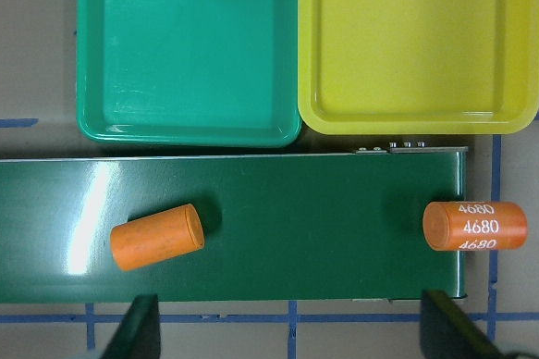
Q1. What's the remaining forward stroke to the yellow tray at x=421, y=18, in millimetres? Digits only.
A1. 351

Q2. Sideways and up-down adjustment to point the claw at the yellow tray at x=421, y=18, in millimetres?
A2. 179 right, then 176 up

Q3. How far forward until the jaws are level with the cylinder at x=453, y=225, in millimetres? Digits only.
A3. 246

Q4. how far left-right is the cylinder at x=453, y=225 relative to the hand
(Unit: millimetres)
A4. 177 right

Q5. move needed by the fingertips to reach the green tray at x=186, y=56, gripper frame
(Unit: millimetres)
A5. 94 left, then 132 up, then 354 forward

